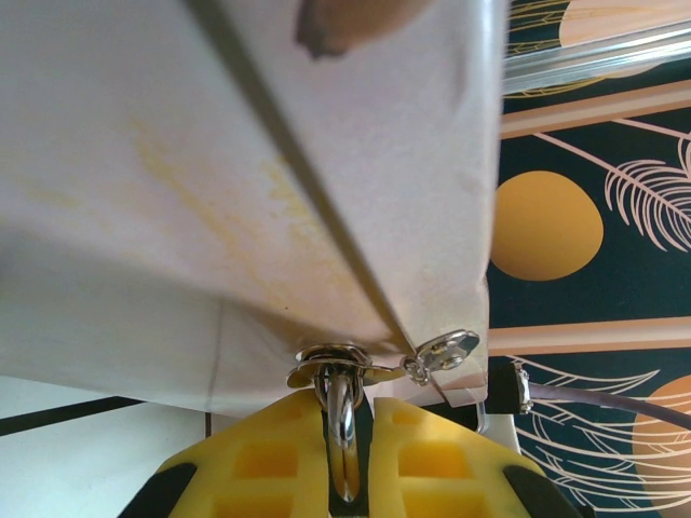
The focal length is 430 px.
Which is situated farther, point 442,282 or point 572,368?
point 572,368

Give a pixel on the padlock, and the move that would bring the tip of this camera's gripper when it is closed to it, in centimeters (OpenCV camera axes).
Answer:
[341,437], offset (-0.2, -0.5, -2.3)

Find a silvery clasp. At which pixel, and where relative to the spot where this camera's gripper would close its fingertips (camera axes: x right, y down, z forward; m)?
(329, 359), offset (-0.004, -0.016, -0.017)

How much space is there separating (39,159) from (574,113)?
0.783 metres

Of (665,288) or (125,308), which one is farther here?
(665,288)

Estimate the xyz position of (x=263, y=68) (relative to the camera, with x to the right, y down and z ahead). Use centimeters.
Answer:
(-0.7, -1.6, 3.5)

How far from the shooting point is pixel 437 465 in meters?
0.071

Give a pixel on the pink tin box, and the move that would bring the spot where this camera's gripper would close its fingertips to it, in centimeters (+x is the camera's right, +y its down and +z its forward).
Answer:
(216, 162), offset (-1.4, -4.4, -5.0)

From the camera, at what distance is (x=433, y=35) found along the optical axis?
0.033 m

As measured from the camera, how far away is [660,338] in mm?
600

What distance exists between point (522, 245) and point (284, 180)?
27.14 inches

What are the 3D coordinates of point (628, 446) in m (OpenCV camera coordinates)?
(0.400, 0.259, 0.591)

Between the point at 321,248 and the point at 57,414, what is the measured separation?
10.2 cm

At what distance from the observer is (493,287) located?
26.54 inches

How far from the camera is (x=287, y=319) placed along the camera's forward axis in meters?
0.071

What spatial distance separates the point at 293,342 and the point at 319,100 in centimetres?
5.1

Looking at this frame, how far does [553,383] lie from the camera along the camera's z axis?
630 millimetres

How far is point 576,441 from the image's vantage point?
61.0 centimetres

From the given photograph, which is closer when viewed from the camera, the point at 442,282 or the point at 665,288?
the point at 442,282

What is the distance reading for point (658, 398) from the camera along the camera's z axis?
0.590m
